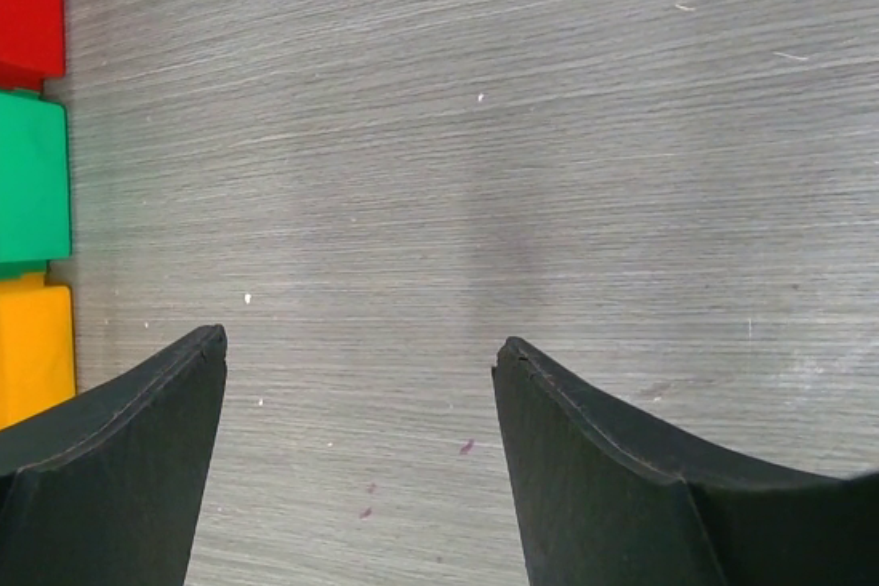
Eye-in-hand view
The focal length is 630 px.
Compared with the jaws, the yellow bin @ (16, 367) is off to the left.
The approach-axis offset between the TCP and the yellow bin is 116 mm.
